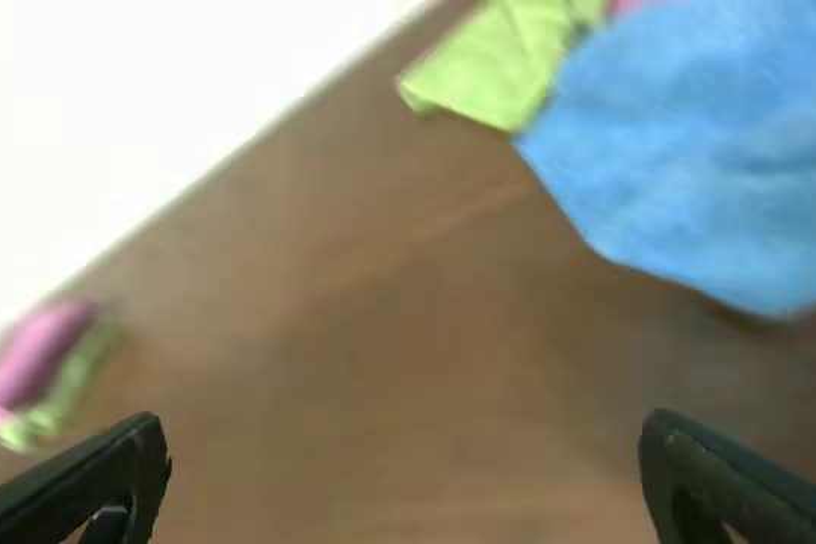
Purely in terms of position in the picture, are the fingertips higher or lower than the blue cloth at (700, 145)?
lower
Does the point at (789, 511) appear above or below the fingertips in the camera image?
below
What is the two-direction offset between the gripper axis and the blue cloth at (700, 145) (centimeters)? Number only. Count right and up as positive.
[14.3, 2.9]
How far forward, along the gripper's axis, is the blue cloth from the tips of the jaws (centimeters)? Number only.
16.4
